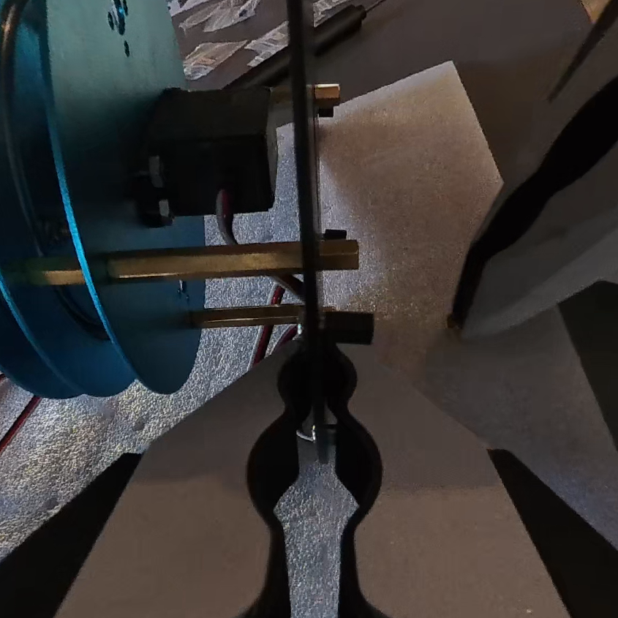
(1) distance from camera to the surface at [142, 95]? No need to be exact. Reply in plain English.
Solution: It's roughly 5 inches from the lens.
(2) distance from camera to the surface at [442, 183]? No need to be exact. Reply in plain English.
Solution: It's roughly 11 inches from the lens.
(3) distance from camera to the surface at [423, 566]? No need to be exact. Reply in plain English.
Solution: It's roughly 3 inches from the lens.
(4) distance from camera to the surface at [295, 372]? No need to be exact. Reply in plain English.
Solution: It's roughly 5 inches from the lens.
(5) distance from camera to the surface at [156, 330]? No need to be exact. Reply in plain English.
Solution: It's roughly 5 inches from the lens.
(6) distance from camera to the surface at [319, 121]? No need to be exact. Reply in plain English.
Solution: It's roughly 14 inches from the lens.
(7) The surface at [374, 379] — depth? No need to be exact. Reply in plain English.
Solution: Close to 4 inches.
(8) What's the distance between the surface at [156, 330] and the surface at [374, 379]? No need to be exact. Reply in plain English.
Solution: ~2 inches
